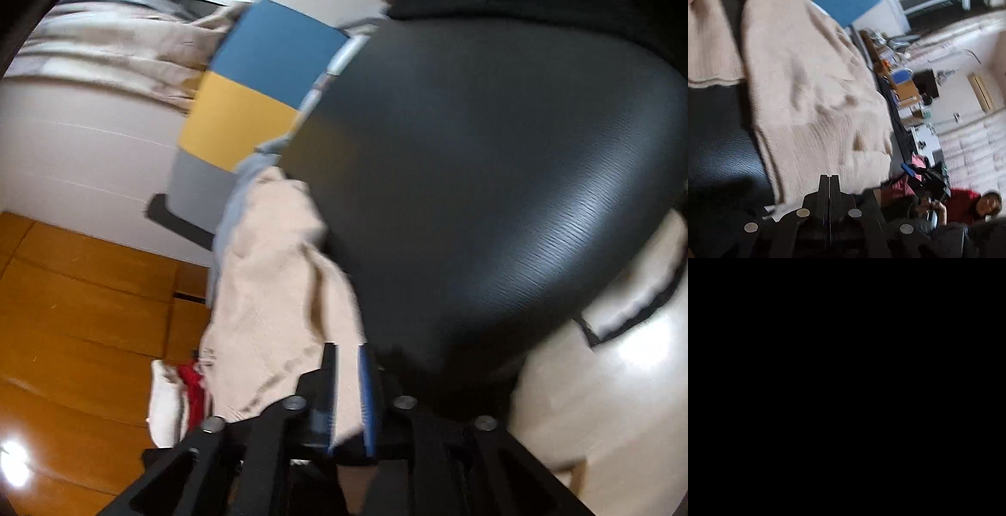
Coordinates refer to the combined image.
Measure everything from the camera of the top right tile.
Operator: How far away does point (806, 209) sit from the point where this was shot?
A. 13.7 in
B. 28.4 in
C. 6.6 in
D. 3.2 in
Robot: D
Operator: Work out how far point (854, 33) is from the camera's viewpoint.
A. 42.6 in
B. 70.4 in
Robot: A
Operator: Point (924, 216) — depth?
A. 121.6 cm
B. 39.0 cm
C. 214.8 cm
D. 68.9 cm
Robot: B
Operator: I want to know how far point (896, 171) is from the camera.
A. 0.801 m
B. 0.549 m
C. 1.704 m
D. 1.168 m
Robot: B
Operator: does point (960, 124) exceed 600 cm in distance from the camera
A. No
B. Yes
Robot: A
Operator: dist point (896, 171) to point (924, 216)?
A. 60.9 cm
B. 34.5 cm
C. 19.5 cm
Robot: C
